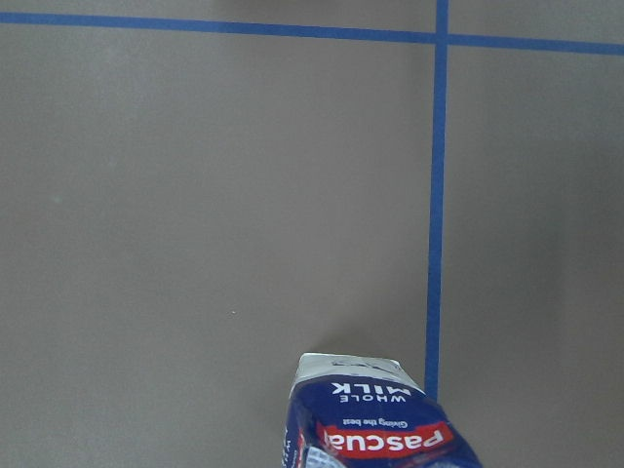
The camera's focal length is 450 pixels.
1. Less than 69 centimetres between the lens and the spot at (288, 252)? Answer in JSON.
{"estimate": true}
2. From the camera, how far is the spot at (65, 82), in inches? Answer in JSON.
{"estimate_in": 14.8}
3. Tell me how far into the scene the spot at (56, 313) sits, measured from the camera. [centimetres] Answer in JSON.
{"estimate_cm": 35.4}
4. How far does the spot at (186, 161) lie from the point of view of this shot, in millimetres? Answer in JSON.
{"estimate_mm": 366}
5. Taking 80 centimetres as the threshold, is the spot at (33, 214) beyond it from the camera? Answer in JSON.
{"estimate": false}
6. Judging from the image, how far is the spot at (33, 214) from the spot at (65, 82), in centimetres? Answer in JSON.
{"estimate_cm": 11.2}
